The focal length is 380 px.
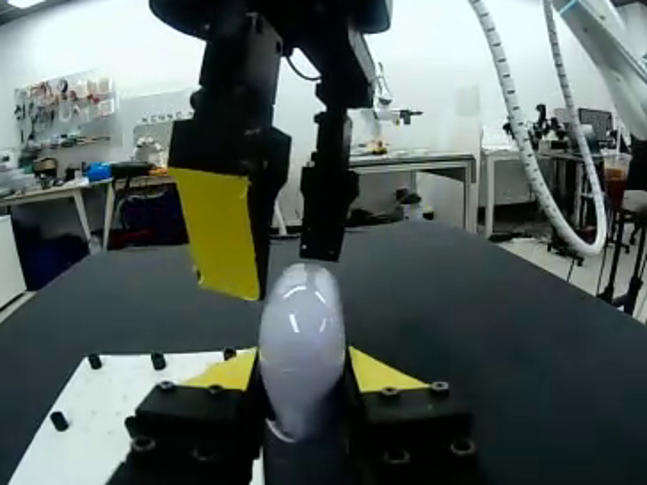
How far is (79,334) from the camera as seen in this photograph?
0.331 m

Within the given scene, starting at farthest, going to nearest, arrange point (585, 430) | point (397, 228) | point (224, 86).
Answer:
point (397, 228)
point (585, 430)
point (224, 86)

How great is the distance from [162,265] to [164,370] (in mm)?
302

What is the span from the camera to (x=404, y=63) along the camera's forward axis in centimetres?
290.3

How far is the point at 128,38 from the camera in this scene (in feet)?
8.413

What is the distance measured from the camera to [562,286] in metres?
0.375

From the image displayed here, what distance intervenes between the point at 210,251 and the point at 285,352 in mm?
34

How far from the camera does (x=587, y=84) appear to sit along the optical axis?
3.166 m

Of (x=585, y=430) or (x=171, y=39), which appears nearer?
(x=585, y=430)

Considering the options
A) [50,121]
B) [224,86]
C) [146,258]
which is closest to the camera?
[224,86]

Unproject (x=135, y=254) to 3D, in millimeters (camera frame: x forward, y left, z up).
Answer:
(601, 328, -27)

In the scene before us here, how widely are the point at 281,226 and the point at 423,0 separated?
7.871 ft

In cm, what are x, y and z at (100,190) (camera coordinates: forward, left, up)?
(264.1, 180.7, 38.9)

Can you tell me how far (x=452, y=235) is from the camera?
598mm

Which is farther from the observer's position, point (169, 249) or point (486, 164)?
point (486, 164)

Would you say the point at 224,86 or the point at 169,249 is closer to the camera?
the point at 224,86

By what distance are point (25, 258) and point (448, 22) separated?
4.131 metres

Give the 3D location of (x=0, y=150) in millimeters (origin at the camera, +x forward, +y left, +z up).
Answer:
(2567, 3144, 825)

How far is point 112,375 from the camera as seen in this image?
258 millimetres

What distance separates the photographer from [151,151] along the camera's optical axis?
271.7 cm

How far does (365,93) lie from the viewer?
184 millimetres

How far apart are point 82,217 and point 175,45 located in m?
1.605

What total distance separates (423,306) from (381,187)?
2758mm
